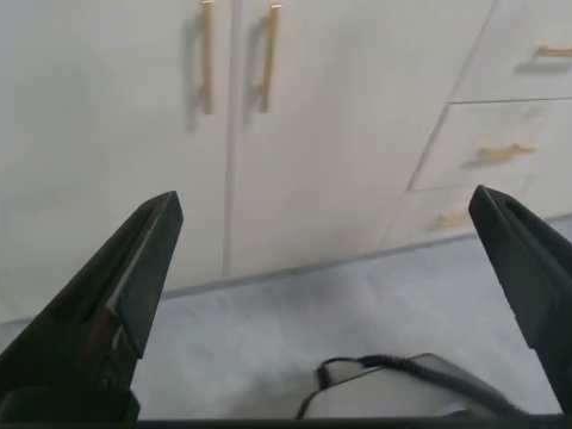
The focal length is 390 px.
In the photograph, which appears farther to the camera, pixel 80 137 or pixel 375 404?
pixel 375 404

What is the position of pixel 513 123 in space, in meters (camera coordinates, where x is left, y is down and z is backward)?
(-0.451, -0.181, -0.754)

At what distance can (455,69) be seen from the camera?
60.3cm

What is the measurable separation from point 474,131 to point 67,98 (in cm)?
67.8

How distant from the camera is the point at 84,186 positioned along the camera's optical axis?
55.5 centimetres

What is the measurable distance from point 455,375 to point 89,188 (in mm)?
680

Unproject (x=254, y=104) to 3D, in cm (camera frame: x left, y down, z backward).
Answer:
(4.3, -15.2, -54.0)

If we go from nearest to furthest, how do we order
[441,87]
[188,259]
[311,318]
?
[441,87]
[188,259]
[311,318]

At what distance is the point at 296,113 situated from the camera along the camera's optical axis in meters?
0.574

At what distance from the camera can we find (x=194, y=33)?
44.7cm

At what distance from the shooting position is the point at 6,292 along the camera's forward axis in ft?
2.160

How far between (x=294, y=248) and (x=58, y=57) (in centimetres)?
54.7

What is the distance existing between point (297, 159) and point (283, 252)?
258 millimetres

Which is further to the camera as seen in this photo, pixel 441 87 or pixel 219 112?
pixel 441 87

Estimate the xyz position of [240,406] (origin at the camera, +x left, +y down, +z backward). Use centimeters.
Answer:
(9.4, 39.7, -79.9)

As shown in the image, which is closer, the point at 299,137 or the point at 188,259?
the point at 299,137

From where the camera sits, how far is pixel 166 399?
0.791 meters

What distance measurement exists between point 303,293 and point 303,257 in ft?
0.451

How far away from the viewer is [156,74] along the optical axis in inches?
18.45

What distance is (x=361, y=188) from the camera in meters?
0.754

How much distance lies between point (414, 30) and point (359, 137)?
0.181 m

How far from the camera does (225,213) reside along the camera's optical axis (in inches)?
27.11

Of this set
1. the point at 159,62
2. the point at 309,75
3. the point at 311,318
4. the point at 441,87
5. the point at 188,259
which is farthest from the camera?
the point at 311,318
